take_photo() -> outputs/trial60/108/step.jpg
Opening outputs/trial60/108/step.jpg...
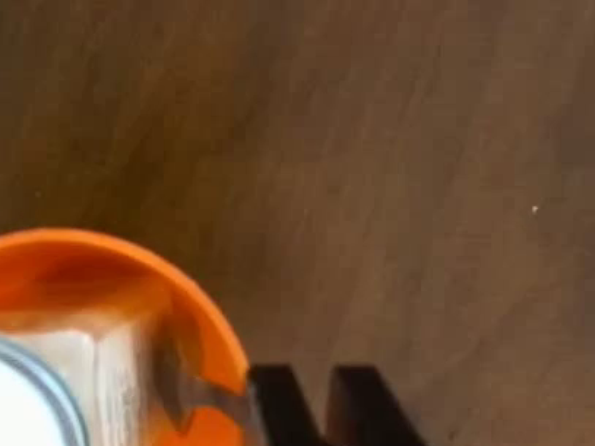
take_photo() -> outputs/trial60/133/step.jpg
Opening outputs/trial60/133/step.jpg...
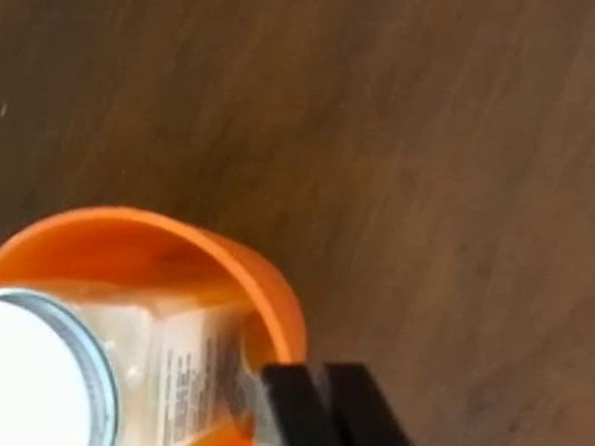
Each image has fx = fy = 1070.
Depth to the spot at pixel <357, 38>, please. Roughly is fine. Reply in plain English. The depth is 0.31 metres.
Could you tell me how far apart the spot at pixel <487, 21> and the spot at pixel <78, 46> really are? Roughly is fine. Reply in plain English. About 0.11 metres apart.
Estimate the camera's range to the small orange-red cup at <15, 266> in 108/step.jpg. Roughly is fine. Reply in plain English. About 0.23 metres from the camera.
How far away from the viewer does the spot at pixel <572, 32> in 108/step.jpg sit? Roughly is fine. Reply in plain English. Its depth is about 0.31 metres.
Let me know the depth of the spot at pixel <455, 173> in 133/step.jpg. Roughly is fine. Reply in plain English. Its depth is about 0.31 metres.
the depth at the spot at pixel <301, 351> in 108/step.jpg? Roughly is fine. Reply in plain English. I'd estimate 0.30 metres.
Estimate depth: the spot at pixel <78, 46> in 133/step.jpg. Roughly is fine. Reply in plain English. It's about 0.30 metres away.
